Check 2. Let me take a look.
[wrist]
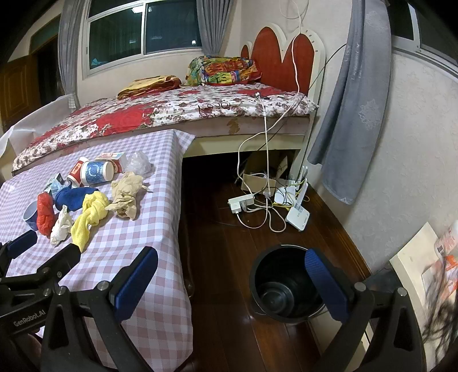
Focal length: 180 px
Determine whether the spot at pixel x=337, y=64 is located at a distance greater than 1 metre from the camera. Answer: Nope
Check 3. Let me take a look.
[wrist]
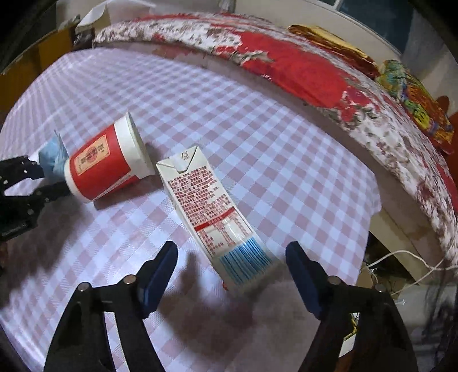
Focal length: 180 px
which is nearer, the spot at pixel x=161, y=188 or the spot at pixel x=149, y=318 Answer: The spot at pixel x=149, y=318
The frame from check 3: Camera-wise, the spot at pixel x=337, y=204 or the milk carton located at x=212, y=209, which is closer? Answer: The milk carton located at x=212, y=209
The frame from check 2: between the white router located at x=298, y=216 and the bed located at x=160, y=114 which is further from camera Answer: The white router
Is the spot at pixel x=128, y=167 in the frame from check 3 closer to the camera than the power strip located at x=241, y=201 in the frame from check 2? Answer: Yep
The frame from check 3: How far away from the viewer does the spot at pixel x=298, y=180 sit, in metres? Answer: Around 0.201 metres
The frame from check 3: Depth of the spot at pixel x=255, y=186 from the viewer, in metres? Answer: Around 0.186 metres
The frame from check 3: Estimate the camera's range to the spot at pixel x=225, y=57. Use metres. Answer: Around 0.282 metres
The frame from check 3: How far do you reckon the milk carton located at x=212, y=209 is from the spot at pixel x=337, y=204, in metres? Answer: Around 0.165 metres
